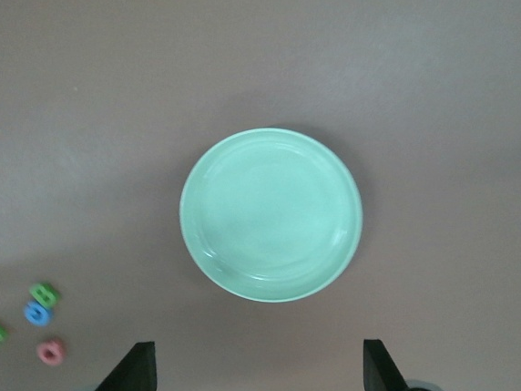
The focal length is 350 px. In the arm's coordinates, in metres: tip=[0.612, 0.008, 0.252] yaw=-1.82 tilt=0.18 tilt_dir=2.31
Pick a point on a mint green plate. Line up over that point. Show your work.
Mint green plate: pixel (271, 203)
Where the gripper would land: (291, 213)
Gap right in the image ≈ -0.023 m
Gap up in the image ≈ 0.012 m
Image right, in the arm's axes = (cos(yaw), sin(yaw)) = (cos(-1.82), sin(-1.82)) = (-0.247, -0.969)
Image up, in the arm's axes = (-sin(yaw), cos(yaw)) = (0.969, -0.247)
Move = gap right × image right + gap up × image up = -0.023 × (-0.247, -0.969) + 0.012 × (0.969, -0.247) = (0.017, 0.019) m
New position = tip + move = (0.612, 0.008) + (0.017, 0.019) = (0.629, 0.027) m
Length of the move = √(0.017² + 0.019²) = 0.025 m
Lined up to begin with (within 0.02 m)? 0.025 ≥ 0.02, so no
